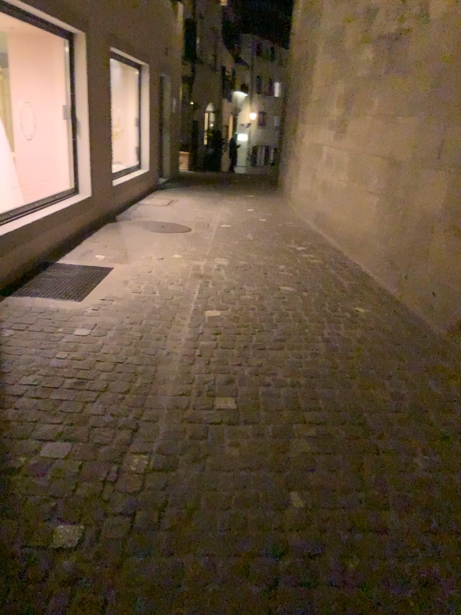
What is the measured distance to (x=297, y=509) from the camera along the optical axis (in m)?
1.85

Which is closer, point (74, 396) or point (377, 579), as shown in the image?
point (377, 579)

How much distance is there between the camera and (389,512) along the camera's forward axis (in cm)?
185

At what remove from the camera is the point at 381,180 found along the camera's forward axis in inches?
181

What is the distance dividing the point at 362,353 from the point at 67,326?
1.86 metres

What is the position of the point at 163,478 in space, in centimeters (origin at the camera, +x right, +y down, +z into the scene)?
(-26, 70, 201)

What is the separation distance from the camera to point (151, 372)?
2777 mm

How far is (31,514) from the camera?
5.81ft

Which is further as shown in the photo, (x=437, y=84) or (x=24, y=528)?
(x=437, y=84)

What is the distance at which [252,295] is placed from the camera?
4012 millimetres

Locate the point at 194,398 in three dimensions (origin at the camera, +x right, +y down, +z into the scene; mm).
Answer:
(-175, 490, 2553)

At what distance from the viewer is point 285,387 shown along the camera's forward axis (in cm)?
268

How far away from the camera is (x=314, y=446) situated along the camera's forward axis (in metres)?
2.20

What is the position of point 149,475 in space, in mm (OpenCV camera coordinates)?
(-318, 689, 2012)

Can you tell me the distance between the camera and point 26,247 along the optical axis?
422 centimetres

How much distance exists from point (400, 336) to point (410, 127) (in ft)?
6.01

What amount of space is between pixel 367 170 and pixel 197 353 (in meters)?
2.90

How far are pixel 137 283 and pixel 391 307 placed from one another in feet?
6.58

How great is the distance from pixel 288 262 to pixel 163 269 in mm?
1217

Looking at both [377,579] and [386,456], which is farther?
[386,456]

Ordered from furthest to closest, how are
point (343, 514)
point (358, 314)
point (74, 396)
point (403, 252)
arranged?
point (403, 252) > point (358, 314) > point (74, 396) > point (343, 514)

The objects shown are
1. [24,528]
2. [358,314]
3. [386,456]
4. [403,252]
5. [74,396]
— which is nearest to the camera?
[24,528]

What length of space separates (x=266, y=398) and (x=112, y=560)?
1136 millimetres
